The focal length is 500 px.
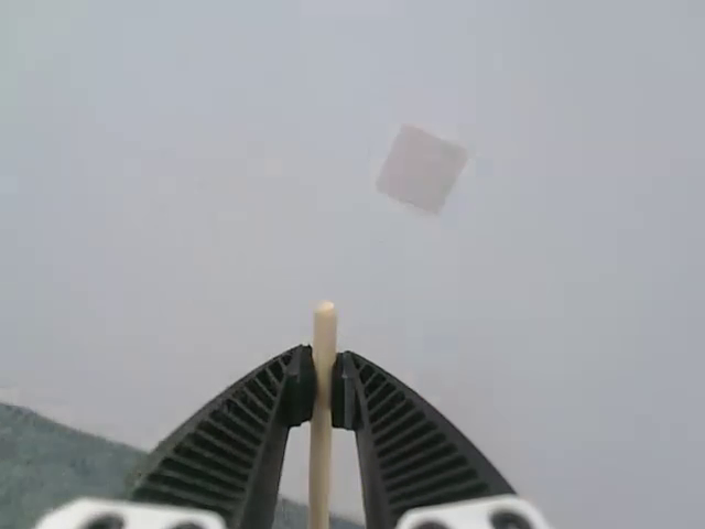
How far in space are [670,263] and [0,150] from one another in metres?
0.598

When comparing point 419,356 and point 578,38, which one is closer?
point 578,38

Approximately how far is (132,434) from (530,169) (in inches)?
18.63

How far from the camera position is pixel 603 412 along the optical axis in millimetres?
462

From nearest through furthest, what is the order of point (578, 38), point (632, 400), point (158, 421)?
point (578, 38)
point (632, 400)
point (158, 421)

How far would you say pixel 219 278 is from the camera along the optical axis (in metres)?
0.466

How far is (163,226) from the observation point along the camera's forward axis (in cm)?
45.9

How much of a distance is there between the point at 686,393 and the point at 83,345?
0.578 m

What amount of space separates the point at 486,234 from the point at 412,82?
14.1 cm

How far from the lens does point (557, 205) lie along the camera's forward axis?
0.417 metres

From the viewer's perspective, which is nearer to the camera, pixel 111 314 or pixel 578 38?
pixel 578 38

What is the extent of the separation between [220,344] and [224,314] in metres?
0.032

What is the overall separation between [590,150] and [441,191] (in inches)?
4.84

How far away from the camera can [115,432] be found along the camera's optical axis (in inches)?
20.51

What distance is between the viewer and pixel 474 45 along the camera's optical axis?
1.295 feet

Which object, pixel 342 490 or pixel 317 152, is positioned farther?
pixel 342 490

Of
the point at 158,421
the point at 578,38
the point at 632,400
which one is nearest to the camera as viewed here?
the point at 578,38

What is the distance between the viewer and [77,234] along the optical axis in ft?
1.547

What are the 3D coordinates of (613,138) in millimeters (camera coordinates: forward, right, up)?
(399, 199, 101)

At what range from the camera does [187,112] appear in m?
0.428

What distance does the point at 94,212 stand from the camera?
0.463m

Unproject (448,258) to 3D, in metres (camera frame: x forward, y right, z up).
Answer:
(0.437, 0.075, 0.006)

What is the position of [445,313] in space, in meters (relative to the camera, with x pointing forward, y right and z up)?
(0.450, 0.074, -0.044)
